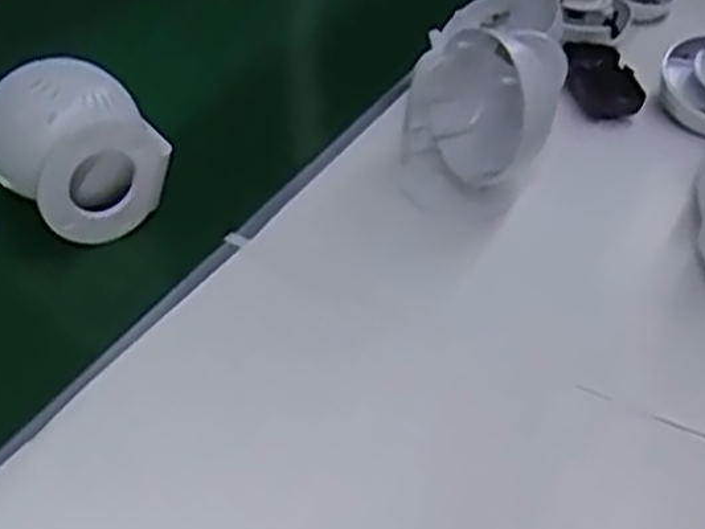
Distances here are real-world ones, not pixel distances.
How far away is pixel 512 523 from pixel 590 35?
18.86 inches

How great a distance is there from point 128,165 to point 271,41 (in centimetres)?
100.3

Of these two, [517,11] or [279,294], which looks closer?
[279,294]

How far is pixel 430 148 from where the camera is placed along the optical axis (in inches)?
29.19

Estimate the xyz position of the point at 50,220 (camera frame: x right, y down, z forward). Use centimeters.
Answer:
(-19.2, -2.8, 61.4)

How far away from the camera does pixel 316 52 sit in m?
1.579

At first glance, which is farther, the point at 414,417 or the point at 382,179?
the point at 382,179

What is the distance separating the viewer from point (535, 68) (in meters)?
0.685

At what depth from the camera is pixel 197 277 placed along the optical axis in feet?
2.228

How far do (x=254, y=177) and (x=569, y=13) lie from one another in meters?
0.929

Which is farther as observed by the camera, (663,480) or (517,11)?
(517,11)

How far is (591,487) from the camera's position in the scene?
2.013ft

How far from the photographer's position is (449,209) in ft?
2.338

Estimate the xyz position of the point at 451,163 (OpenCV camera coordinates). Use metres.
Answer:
(0.074, -0.076, 0.730)

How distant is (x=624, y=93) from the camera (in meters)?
0.839

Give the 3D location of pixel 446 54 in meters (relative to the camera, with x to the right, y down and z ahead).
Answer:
(0.068, -0.153, 0.709)

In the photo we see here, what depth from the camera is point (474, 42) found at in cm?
69.0

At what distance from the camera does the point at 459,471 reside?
0.659 meters

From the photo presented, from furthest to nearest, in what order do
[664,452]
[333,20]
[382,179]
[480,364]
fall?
[333,20] → [382,179] → [480,364] → [664,452]

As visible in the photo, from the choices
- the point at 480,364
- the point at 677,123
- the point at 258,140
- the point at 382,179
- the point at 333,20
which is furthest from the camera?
the point at 258,140

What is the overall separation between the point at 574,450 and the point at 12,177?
39.9cm

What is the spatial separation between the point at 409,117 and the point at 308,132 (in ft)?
3.141

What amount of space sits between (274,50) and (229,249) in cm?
99.7
